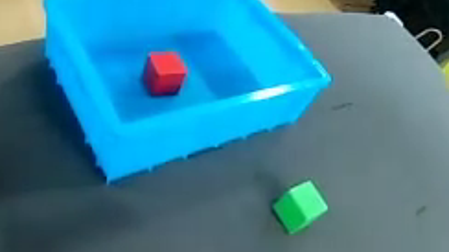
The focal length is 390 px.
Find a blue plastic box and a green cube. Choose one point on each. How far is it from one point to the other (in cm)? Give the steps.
Blue plastic box: pixel (253, 76), depth ~ 41.6 cm
Green cube: pixel (302, 205), depth ~ 30.6 cm
Difference in the image plane ~ 13.9 cm
Depth difference = 41.6 - 30.6 = 11.0 cm
Total distance = sqrt(difference in the image plane**2 + depth difference**2) = sqrt(13.9**2 + 11.0**2) = 17.7 cm
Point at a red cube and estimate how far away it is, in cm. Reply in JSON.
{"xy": [162, 76], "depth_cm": 33.5}
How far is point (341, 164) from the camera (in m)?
0.39
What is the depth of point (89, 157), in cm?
30.8
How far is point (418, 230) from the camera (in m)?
0.38
